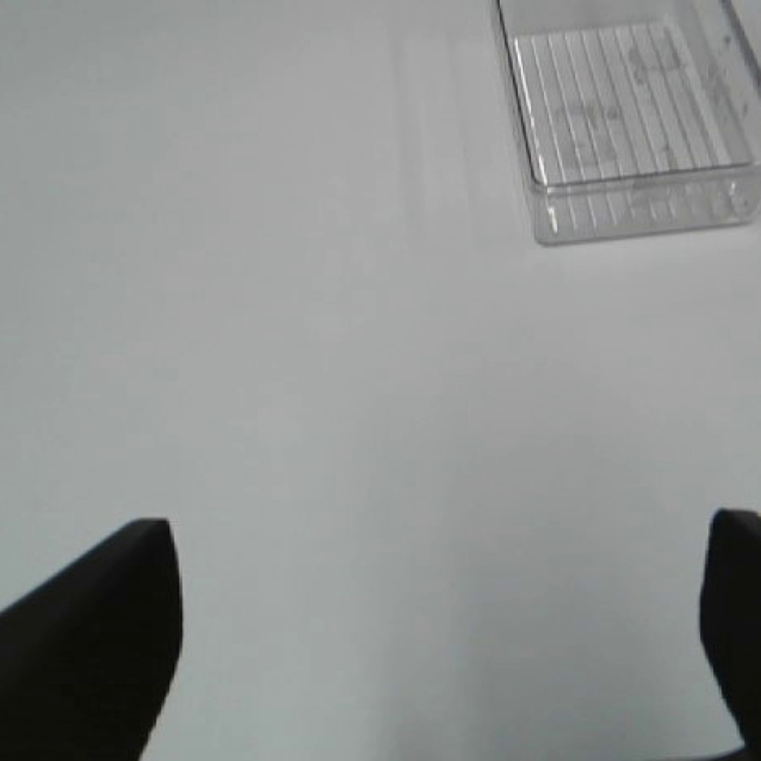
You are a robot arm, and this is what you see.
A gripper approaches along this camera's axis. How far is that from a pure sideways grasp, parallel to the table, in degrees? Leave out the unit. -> 59
